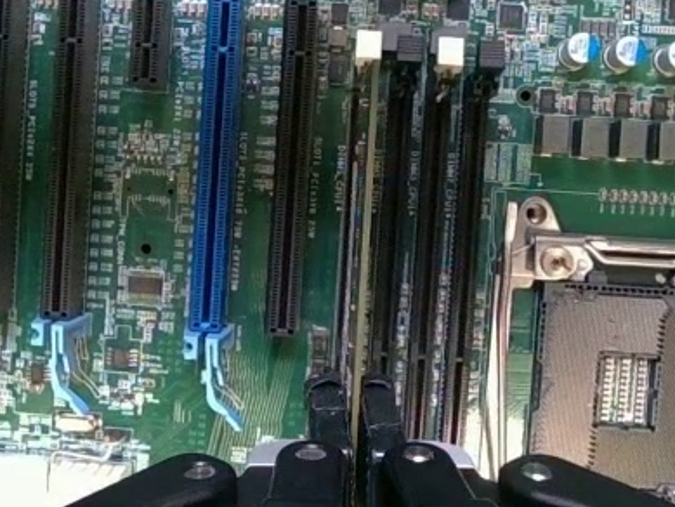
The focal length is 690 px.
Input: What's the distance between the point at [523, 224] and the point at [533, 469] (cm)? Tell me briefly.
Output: 9.3 cm or so.
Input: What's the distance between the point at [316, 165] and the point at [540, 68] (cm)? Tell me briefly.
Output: 6.7 cm or so.
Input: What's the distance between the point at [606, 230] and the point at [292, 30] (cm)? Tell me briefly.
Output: 10.2 cm or so.
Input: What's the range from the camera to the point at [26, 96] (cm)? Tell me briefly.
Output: Its depth is about 18.4 cm.
